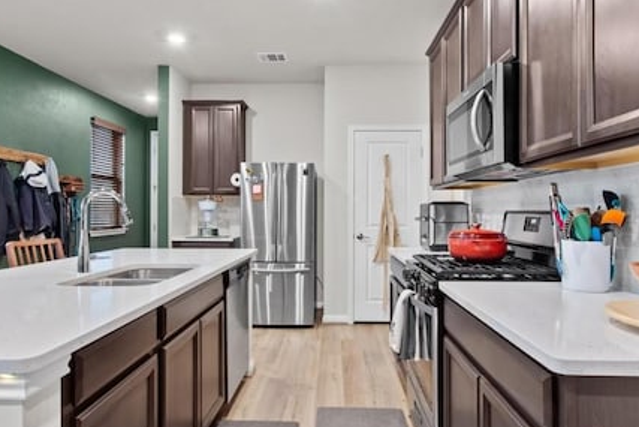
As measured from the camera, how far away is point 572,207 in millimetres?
2004

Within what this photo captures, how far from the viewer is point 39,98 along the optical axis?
16.3 feet

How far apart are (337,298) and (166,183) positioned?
219 cm

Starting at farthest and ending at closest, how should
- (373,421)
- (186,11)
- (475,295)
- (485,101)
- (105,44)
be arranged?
(105,44)
(186,11)
(373,421)
(485,101)
(475,295)

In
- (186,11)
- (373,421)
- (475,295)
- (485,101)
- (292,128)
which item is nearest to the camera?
(475,295)

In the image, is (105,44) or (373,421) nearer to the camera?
(373,421)

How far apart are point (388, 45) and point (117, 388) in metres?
3.85

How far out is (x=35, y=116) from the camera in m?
4.88

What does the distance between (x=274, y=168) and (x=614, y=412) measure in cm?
411

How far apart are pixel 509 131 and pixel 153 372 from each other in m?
1.61

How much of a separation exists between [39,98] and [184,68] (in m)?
1.59

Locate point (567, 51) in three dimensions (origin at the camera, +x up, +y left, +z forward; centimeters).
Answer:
(51, -79, 147)

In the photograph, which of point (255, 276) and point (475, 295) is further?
point (255, 276)

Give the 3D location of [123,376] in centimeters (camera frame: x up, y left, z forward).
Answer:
(-46, 56, 131)

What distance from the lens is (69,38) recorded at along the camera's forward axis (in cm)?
415

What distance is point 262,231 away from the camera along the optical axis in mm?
4788

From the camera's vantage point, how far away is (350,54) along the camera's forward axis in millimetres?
4529

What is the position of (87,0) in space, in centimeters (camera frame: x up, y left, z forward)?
(156, 170, 340)

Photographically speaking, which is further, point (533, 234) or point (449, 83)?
point (449, 83)

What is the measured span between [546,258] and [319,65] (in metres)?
3.44

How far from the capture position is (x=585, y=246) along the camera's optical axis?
1.55 metres

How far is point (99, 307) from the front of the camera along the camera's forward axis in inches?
51.4

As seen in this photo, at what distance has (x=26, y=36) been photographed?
4.10 meters
